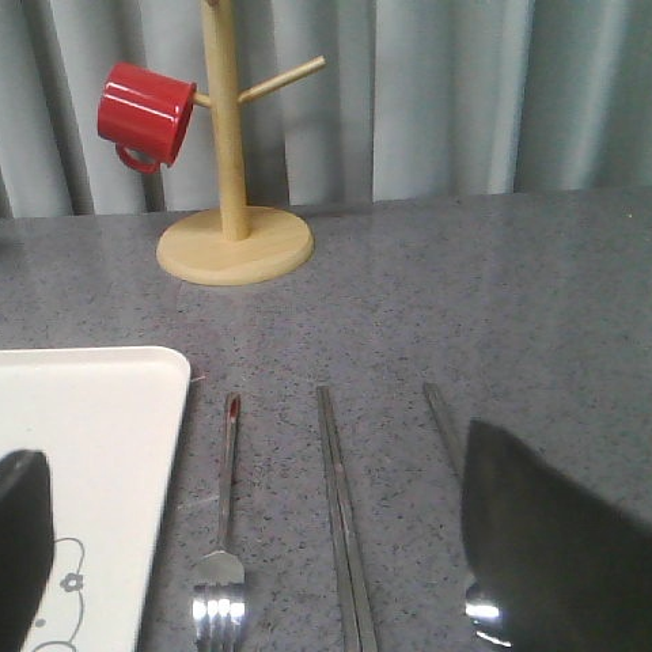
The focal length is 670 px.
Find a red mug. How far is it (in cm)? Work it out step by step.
Pixel: (146, 107)
Opposite edges: (99, 106), (183, 132)
Span in the image = sqrt((183 - 99)^2 + (132 - 106)^2) = 88 px
True span ≈ 7.3 cm
Distance from the camera = focal length * true span / span in the image = 670 * 7.3 / 88 = 55.6 cm
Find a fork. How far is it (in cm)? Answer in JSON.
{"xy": [218, 591], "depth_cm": 32.2}
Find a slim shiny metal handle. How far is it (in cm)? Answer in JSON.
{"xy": [232, 401], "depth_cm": 44.7}
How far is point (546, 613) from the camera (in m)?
0.089
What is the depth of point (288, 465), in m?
0.395
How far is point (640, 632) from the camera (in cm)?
6.8
